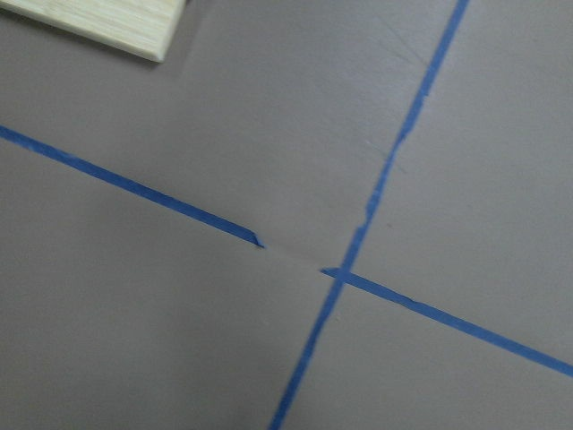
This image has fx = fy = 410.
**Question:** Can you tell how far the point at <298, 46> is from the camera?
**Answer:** 36.9 cm

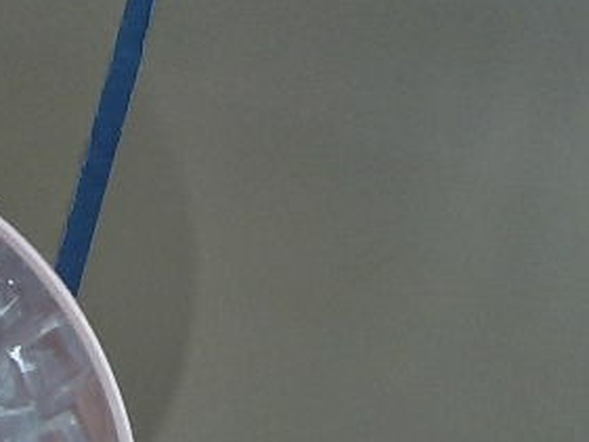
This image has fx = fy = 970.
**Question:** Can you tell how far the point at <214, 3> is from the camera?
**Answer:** 32.5 cm

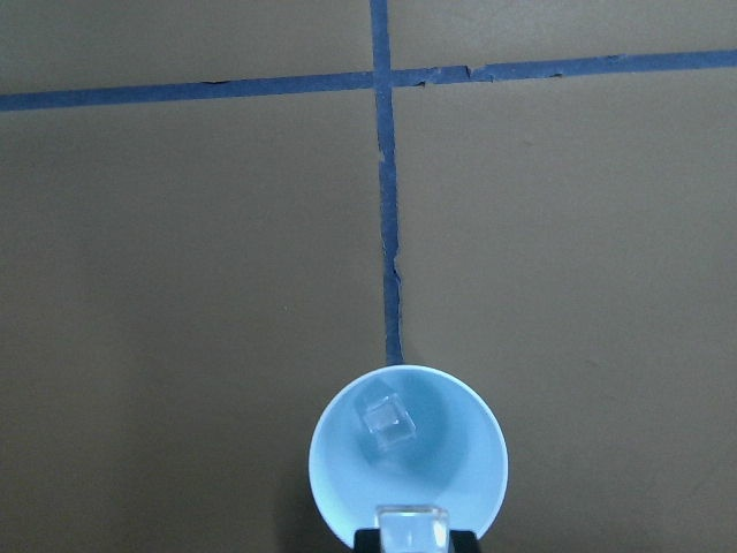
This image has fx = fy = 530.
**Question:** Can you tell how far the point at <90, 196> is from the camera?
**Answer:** 30.1 cm

